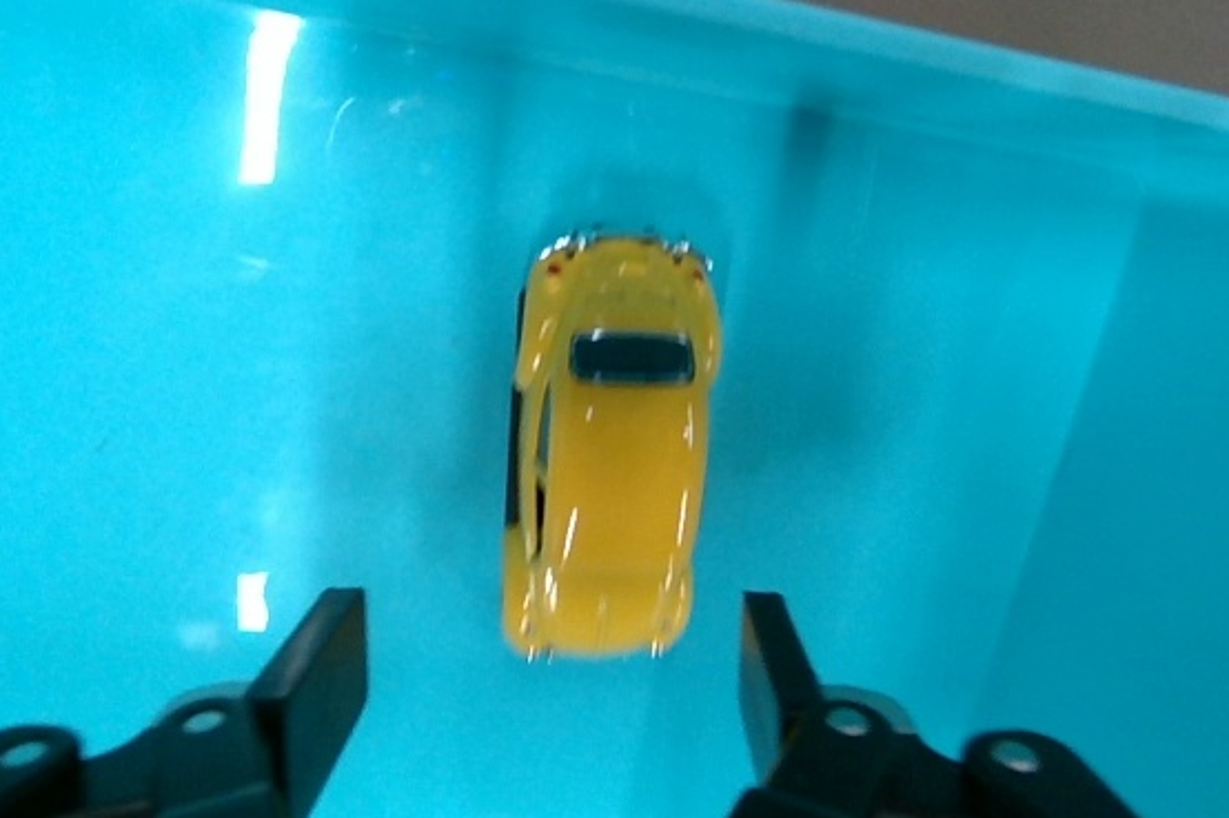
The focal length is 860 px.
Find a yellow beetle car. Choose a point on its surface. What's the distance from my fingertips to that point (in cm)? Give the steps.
Where the fingertips would meet: pixel (554, 627), depth ≈ 16.4 cm
Yellow beetle car: pixel (606, 451), depth ≈ 17.4 cm
Ahead = object depth - fingertip depth = 17.4 - 16.4 = 1.0 cm
Right of the fingertips ≈ 1.0 cm
Down from the fingertips ≈ -3.2 cm
Distance = √(ahead² + right² + down²) = √(1.0² + 1.0² + (-3.2)²) = 3.5 cm
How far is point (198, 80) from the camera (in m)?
0.17
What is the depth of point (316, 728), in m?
0.13
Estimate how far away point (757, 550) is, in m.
0.23
